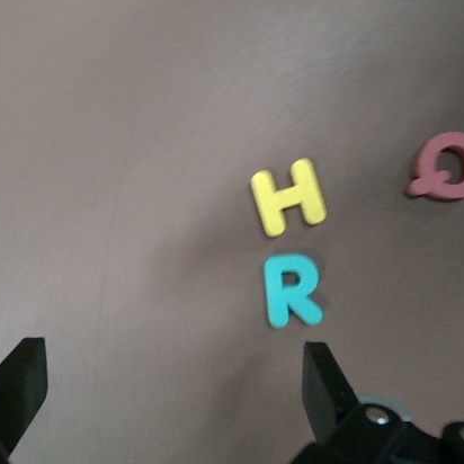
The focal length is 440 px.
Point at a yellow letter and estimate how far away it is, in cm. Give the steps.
Position in the image: (305, 194)
Endpoints: (257, 207), (319, 187)
Span in the image = sqrt((319 - 257)**2 + (207 - 187)**2) = 65 px
Actual span ~ 3.1 cm
Distance = focal length * actual span / span in the image = 440 * 3.1 / 65 = 21.0 cm
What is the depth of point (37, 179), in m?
0.225
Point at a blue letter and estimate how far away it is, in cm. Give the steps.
Position in the image: (285, 297)
Endpoints: (290, 255), (295, 313)
Span in the image = sqrt((295 - 290)**2 + (313 - 255)**2) = 58 px
Actual span ~ 2.8 cm
Distance = focal length * actual span / span in the image = 440 * 2.8 / 58 = 21.2 cm
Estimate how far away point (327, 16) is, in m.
0.218
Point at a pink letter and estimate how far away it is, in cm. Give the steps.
Position in the image: (430, 183)
Endpoints: (445, 198), (453, 132)
Span in the image = sqrt((453 - 445)**2 + (198 - 132)**2) = 66 px
Actual span ~ 3.2 cm
Distance = focal length * actual span / span in the image = 440 * 3.2 / 66 = 21.3 cm
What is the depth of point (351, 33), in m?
0.217
